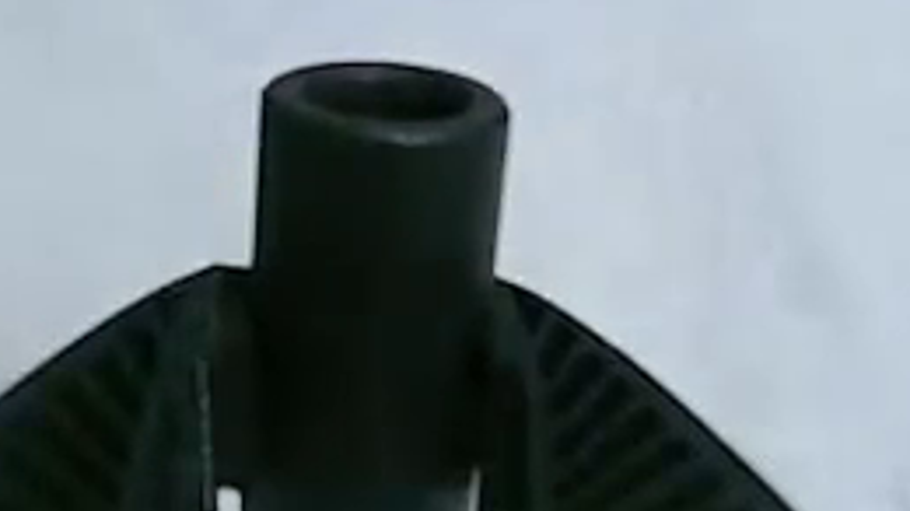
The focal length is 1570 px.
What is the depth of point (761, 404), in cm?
21.5
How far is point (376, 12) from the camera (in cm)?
26.4
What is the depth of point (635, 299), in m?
0.226
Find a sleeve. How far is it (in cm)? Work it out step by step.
Position in the image: (376, 250)
Opposite edges: (225, 320), (509, 320)
Size in pixels = 509 − 225 = 284 px
Physical size ≈ 2.4 cm
Depth = focal length × physical size / size in pixels = 1570 × 2.4 / 284 = 13.3 cm
